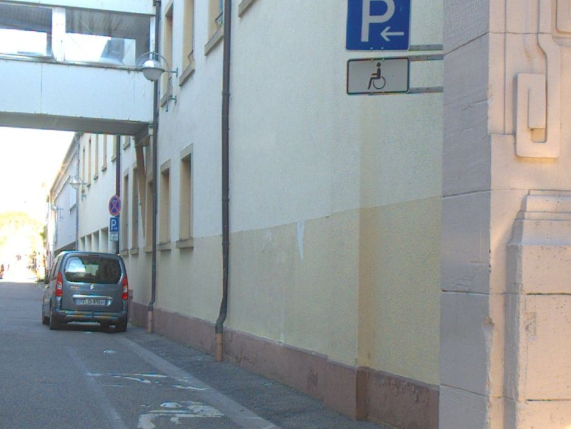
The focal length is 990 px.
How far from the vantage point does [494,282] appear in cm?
355

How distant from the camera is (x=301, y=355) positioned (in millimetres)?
10535

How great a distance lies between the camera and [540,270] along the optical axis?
11.2 feet

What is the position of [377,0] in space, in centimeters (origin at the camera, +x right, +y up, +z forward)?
(59, 129, 640)

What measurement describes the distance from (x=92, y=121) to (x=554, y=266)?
19468 mm

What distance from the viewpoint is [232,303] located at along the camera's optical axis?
46.4 feet

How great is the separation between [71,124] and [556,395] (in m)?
20.2

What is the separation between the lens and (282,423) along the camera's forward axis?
846 centimetres

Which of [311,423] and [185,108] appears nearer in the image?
[311,423]

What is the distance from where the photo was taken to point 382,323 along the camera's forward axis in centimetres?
826

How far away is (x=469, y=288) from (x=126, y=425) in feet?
16.3

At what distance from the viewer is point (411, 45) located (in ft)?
20.8

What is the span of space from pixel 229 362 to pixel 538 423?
10697 mm

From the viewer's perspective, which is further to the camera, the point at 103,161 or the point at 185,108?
the point at 103,161

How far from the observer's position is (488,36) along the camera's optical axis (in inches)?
143

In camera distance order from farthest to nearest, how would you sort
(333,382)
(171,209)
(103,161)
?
(103,161) → (171,209) → (333,382)

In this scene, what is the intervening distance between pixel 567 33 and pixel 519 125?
0.35m

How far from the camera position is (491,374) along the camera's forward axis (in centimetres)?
354

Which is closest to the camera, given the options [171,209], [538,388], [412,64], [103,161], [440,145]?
[538,388]

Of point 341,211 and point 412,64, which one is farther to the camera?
point 341,211

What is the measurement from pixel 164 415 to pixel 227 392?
7.09 ft

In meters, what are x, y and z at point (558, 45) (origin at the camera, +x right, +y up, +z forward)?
(0.96, 0.56, 3.55)

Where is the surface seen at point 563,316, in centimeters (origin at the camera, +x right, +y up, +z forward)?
(95, -33, 339)
